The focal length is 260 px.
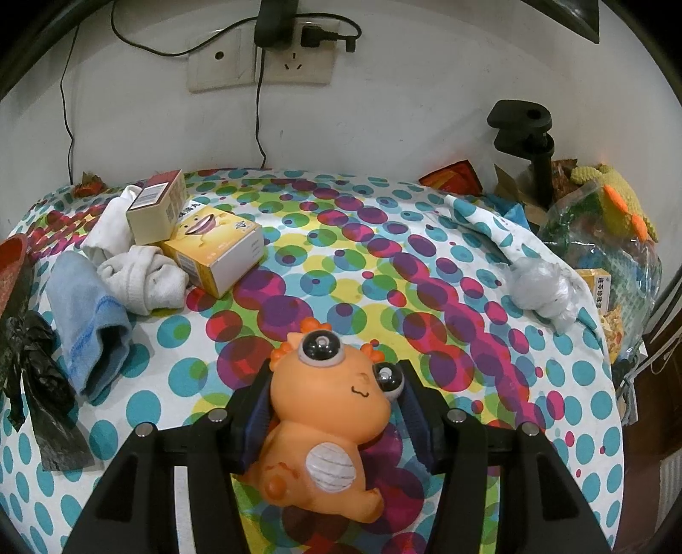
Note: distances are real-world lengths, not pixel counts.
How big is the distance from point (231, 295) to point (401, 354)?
11.5 centimetres

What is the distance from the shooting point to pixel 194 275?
155mm

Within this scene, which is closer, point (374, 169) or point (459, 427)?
point (459, 427)

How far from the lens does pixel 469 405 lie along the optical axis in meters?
0.127

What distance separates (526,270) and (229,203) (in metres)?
0.281

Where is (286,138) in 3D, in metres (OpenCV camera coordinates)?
(-0.061, -0.190, 0.275)

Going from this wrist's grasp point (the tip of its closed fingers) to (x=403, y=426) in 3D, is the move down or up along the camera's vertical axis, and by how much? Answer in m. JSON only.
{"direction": "down", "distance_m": 0.031}

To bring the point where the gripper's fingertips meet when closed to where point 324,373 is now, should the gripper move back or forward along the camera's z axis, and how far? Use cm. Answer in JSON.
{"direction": "back", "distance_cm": 4.2}

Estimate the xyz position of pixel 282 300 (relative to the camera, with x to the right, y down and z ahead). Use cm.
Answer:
(-3.4, 0.4, 16.7)

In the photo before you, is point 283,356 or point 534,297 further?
point 534,297

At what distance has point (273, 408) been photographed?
9.2 centimetres

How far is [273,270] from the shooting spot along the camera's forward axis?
18.3 cm

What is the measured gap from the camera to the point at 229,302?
0.527ft

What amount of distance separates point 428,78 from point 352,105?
99 mm

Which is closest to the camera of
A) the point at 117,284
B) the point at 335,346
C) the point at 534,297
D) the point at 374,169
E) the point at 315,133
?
the point at 335,346

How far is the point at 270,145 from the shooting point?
11.07 inches

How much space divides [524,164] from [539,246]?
190mm

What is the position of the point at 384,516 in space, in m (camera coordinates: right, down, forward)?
(0.022, 0.102, 0.086)

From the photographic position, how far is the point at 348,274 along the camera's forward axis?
18.8 centimetres

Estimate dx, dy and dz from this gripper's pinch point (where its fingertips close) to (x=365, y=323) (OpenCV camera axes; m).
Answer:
(0.017, -0.019, 0.031)

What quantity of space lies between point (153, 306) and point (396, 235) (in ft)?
0.662

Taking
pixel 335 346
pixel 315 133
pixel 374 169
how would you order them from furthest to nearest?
pixel 374 169 → pixel 315 133 → pixel 335 346

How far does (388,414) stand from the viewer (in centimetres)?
9.1

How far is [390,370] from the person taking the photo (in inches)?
3.80

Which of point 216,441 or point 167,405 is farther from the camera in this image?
point 167,405

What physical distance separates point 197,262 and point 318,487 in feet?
0.444

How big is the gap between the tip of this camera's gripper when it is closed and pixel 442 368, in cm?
6.4
